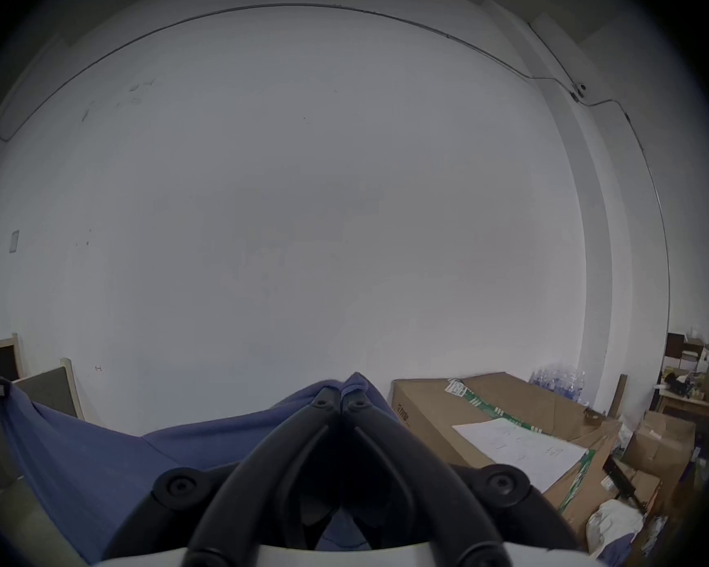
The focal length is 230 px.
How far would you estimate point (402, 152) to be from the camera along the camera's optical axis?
81.3 cm

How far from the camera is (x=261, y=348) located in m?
0.693

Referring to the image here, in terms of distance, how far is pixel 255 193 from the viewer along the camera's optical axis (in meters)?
0.703

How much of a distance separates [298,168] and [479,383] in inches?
41.18

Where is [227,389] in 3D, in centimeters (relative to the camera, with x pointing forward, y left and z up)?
(66.1, 43.4, -36.4)

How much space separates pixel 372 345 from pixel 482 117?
1.283 m

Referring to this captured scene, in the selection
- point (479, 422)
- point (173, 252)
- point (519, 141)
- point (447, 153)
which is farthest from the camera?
point (519, 141)

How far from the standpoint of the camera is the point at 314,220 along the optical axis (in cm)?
74.0

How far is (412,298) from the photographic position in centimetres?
79.8

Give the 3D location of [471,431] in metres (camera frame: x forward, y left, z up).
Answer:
(0.441, -0.290, -0.352)

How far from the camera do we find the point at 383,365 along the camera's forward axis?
772mm

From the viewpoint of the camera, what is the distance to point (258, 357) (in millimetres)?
689

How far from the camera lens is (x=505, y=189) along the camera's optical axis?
91.8 cm

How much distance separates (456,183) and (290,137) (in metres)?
0.678

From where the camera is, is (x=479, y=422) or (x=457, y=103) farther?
(x=457, y=103)

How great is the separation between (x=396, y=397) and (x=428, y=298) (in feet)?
1.209

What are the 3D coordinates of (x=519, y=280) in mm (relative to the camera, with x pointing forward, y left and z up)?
(915, -772, 21)

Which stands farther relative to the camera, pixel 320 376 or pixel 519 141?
pixel 519 141

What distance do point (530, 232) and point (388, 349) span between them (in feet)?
3.045

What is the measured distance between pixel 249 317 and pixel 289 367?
0.692 ft

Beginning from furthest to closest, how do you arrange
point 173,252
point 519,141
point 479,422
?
point 519,141
point 173,252
point 479,422

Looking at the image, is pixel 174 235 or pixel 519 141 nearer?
pixel 174 235

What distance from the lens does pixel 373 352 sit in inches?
30.16
